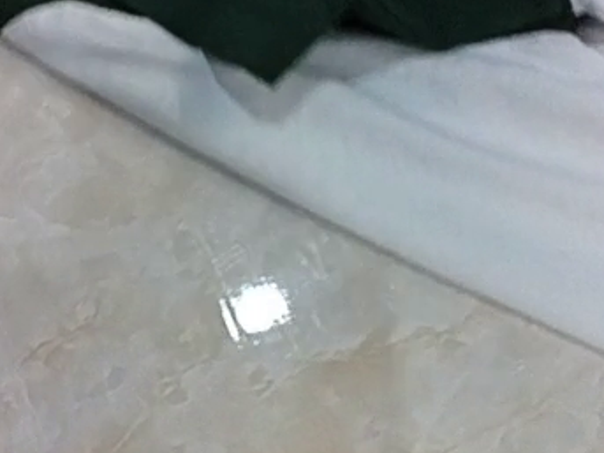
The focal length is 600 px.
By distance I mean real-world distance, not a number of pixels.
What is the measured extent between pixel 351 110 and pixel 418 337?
0.08 meters

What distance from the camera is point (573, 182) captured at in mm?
204

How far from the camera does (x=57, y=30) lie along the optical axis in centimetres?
21.7

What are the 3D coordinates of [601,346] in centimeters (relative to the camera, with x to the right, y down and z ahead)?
(10.5, 4.2, 18.9)

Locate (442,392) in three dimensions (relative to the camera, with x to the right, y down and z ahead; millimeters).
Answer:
(46, 53, 186)

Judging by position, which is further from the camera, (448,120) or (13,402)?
(448,120)

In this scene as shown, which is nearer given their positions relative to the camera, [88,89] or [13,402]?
[13,402]

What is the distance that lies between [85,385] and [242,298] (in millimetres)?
60

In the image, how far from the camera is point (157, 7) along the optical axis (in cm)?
21.4

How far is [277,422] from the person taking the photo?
0.18m

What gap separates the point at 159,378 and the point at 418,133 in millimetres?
123

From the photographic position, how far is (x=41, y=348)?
0.616 ft

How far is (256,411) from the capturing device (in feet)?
0.60

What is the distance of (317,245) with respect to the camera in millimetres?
200

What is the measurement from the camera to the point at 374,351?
19.0 cm

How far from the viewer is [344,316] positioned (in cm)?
19.3

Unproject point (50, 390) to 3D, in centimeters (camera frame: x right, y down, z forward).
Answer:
(-8.4, 5.5, 18.4)

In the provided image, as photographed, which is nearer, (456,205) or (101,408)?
(101,408)

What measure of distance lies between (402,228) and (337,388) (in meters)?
0.06

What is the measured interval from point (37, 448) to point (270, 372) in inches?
3.28
